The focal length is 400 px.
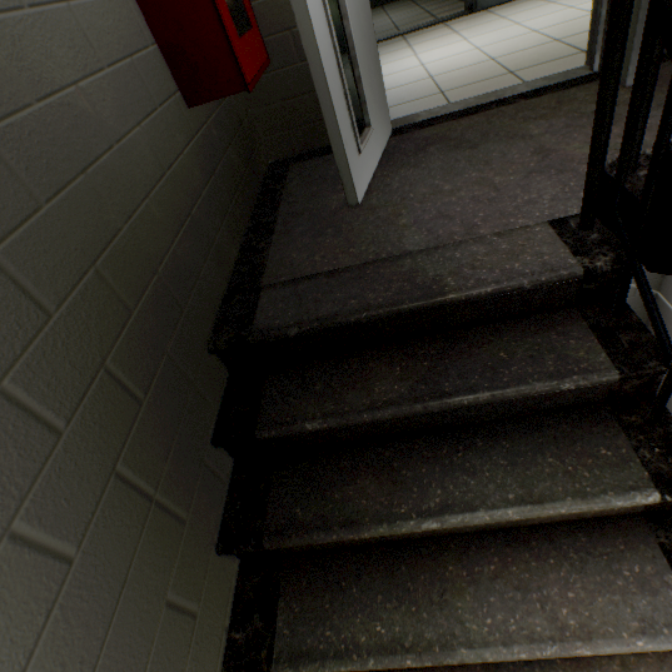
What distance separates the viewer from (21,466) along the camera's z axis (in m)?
0.80

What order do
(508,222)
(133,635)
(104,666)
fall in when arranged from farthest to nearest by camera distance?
1. (508,222)
2. (133,635)
3. (104,666)

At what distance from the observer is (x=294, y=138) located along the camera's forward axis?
2.73 m

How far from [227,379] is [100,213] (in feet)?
2.45

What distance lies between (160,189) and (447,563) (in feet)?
5.21

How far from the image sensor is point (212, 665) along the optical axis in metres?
1.21

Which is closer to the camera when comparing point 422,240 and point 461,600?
point 461,600

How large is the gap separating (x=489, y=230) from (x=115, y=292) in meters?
1.32

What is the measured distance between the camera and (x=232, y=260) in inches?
75.1

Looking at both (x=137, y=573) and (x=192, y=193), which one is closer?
(x=137, y=573)

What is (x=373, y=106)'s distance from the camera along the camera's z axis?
2.23 m

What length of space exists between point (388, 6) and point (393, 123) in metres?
6.45

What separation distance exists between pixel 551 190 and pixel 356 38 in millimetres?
1222

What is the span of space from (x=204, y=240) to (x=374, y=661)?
157 centimetres

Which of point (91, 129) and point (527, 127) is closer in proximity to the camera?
point (91, 129)

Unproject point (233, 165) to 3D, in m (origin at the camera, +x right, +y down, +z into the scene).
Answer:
(-0.54, -0.91, 2.16)

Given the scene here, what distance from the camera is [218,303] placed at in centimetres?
169

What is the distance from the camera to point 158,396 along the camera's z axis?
1.21m

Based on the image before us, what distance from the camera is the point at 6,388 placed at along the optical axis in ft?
2.62

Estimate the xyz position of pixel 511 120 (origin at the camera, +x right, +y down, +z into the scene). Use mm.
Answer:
(1008, -1234, 2243)

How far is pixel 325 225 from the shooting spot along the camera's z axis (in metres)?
1.96

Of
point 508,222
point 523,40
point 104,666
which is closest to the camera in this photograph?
point 104,666

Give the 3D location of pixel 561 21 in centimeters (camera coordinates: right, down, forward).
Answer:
(201, -279, 345)
